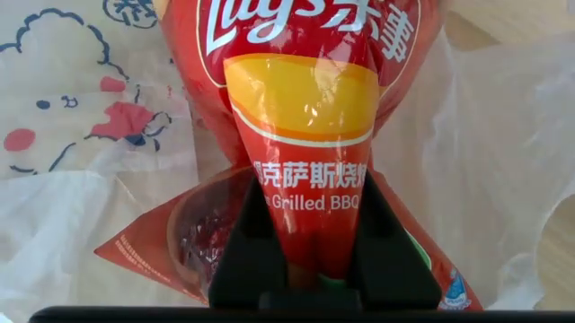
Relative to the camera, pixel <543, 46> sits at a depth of 259 millimetres.
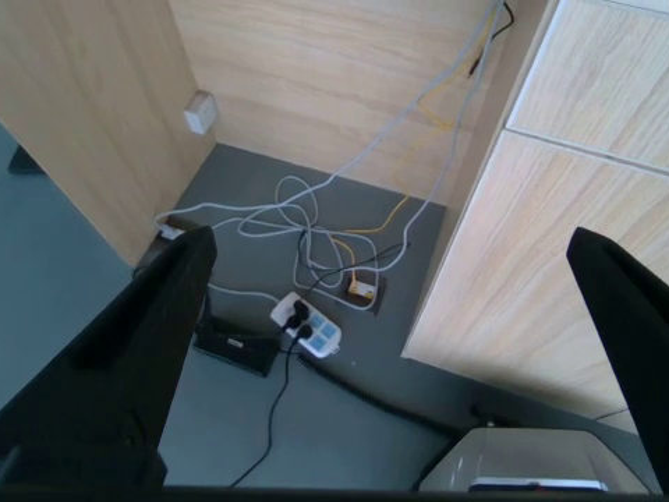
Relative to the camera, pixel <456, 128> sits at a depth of 970 millimetres.
